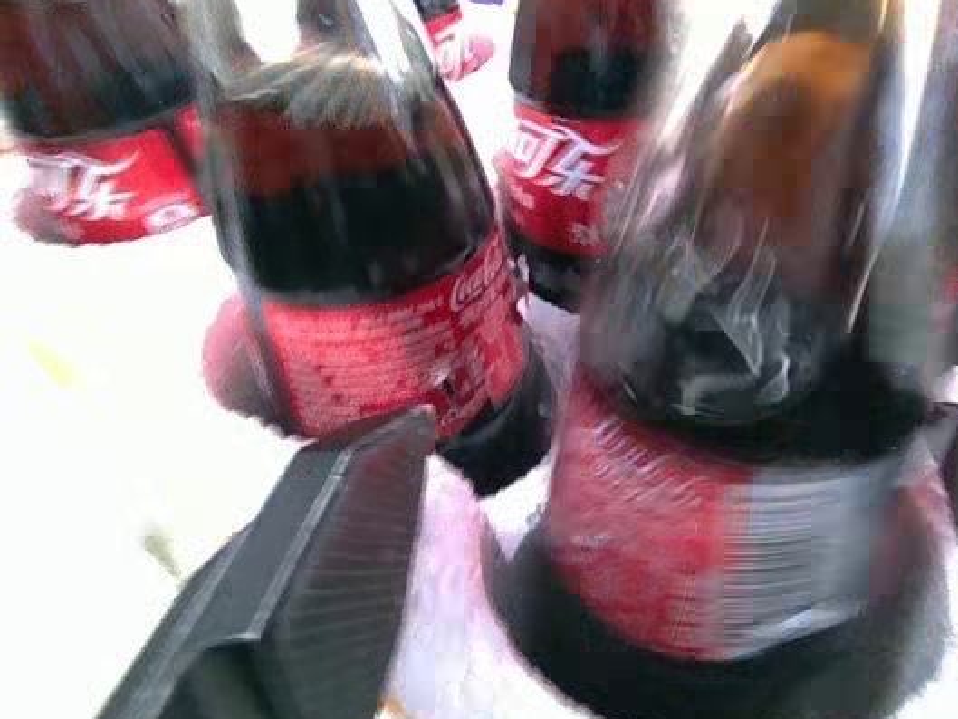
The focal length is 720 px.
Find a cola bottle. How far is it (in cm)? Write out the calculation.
Position in the image: (359, 236)
Endpoints: (231, 257), (486, 182)
Size in the image = √((486 - 231)² + (257 - 182)²) = 266 px
True size ≈ 4.8 cm
Distance from the camera = focal length · true size / size in the image = 720 · 4.8 / 266 = 13.0 cm
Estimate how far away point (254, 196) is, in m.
0.12
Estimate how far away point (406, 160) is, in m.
0.12
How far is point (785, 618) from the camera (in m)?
0.10
